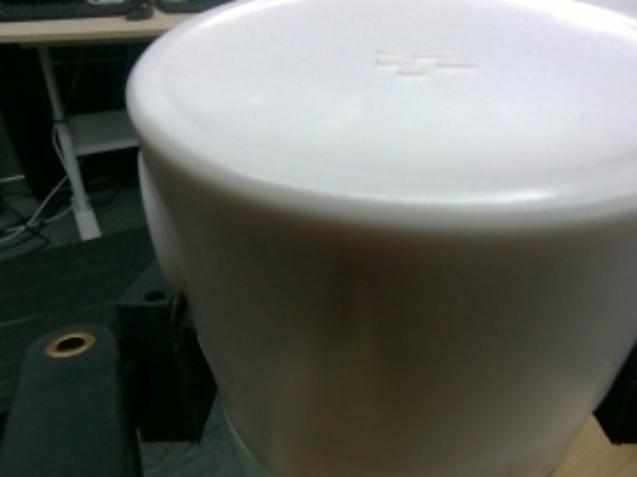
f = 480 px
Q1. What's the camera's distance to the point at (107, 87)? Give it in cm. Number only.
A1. 204

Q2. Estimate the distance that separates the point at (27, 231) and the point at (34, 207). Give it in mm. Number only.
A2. 188

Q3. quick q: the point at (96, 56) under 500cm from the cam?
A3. Yes

